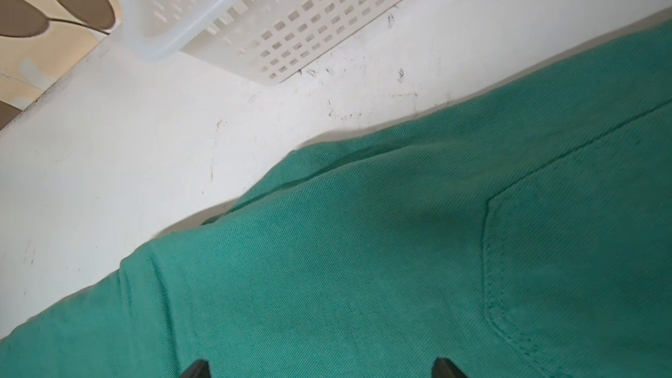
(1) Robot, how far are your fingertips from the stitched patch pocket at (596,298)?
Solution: Around 14.3 centimetres
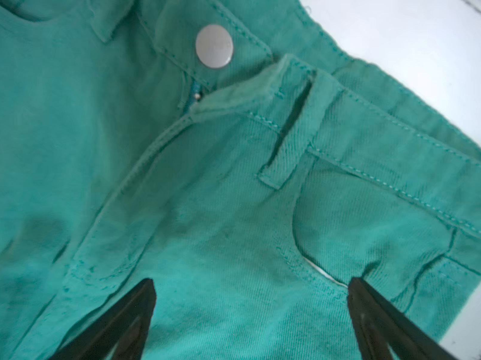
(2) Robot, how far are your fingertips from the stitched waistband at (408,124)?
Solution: Around 11.8 centimetres
